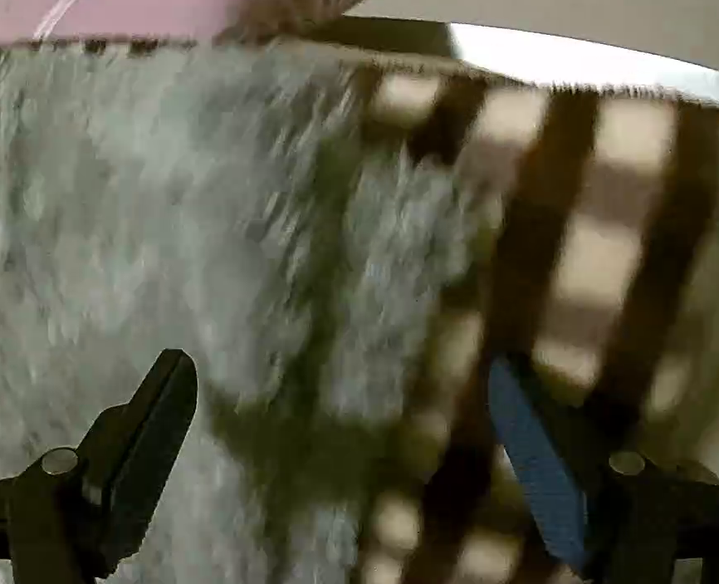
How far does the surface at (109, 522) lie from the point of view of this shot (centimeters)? 6.9 cm.
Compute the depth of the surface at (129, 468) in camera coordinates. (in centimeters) 7.8 cm.
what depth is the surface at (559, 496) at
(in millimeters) 74 mm.
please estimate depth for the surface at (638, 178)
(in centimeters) 7.8 cm.
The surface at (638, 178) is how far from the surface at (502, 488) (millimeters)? 69 mm.
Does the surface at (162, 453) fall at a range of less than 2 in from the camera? No.
